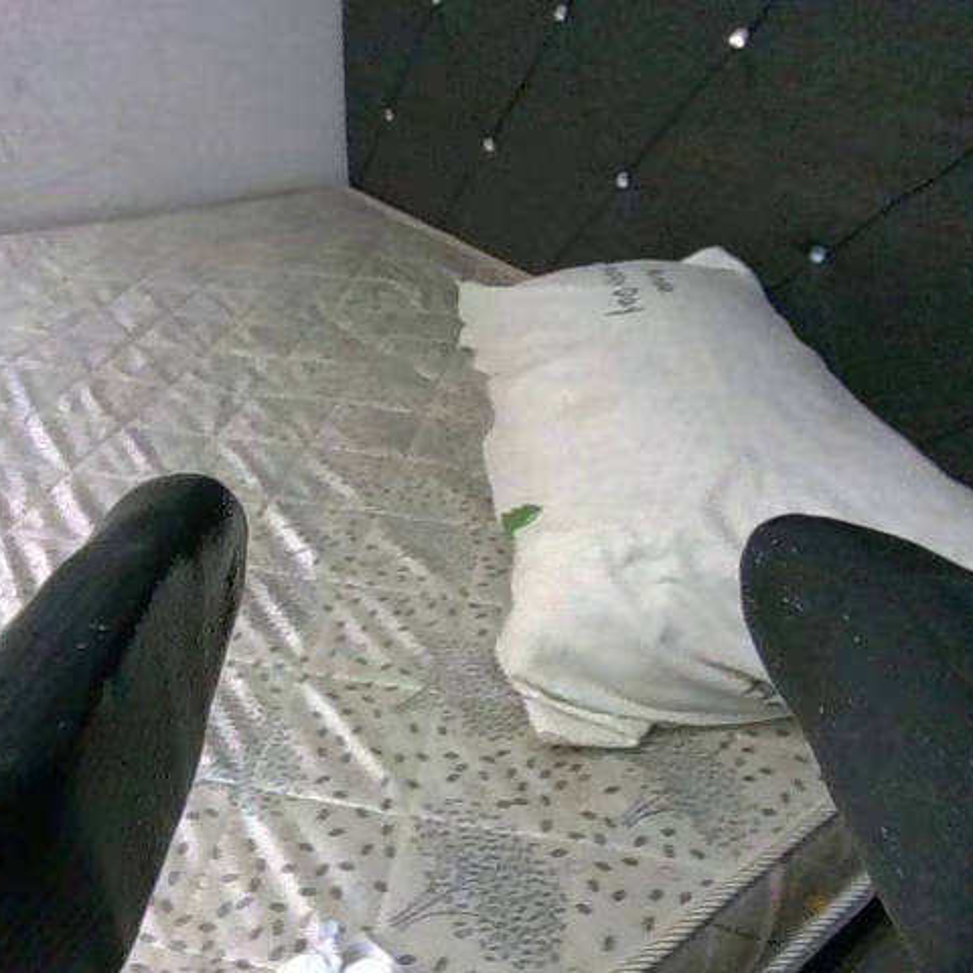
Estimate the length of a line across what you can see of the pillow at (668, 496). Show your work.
Real size ≈ 29.4 cm
Edges: (503, 521), (926, 459)
Size in the image = √((926 - 503)² + (521 - 459)²) = 428 px
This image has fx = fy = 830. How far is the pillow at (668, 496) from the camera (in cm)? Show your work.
Distance = focal length × real size / size in the image = 830 × 29.4 / 428 = 57.0 cm
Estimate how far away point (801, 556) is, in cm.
9.2
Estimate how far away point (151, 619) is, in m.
0.074
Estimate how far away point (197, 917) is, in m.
0.432
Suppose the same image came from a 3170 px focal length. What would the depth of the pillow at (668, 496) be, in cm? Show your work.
Distance = focal length × real size / size in the image = 3170 × 29.4 / 428 = 217.8 cm
